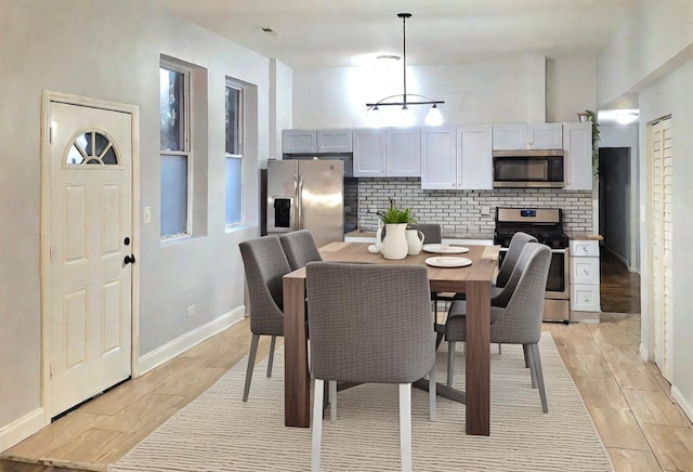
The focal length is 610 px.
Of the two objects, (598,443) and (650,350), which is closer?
(598,443)

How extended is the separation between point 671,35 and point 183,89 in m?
3.66

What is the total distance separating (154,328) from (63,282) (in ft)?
3.60

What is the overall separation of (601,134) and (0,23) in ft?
26.8

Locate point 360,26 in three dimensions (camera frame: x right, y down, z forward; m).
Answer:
(0.11, -1.75, 5.12)

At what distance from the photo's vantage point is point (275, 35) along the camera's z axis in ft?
17.8

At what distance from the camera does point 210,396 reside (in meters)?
3.83

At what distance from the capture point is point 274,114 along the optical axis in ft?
21.7

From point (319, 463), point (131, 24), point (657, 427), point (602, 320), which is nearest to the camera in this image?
point (319, 463)

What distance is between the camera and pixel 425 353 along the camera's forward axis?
2.81 meters

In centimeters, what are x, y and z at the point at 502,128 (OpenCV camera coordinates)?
(161, -111, 629)

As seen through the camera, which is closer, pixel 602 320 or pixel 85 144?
pixel 85 144

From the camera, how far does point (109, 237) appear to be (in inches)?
156

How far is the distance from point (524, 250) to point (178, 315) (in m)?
2.70

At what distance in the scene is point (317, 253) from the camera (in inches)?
180

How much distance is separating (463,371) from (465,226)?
8.83 feet

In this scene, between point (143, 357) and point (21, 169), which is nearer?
point (21, 169)

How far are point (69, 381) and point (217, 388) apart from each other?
888 millimetres

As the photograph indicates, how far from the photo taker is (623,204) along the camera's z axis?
1020 cm

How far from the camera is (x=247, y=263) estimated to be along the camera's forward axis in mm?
3594

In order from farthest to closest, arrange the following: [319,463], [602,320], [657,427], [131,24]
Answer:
[602,320] → [131,24] → [657,427] → [319,463]

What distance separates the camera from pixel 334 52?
614cm

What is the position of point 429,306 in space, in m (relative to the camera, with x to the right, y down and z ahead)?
(0.37, 0.32, 2.76)
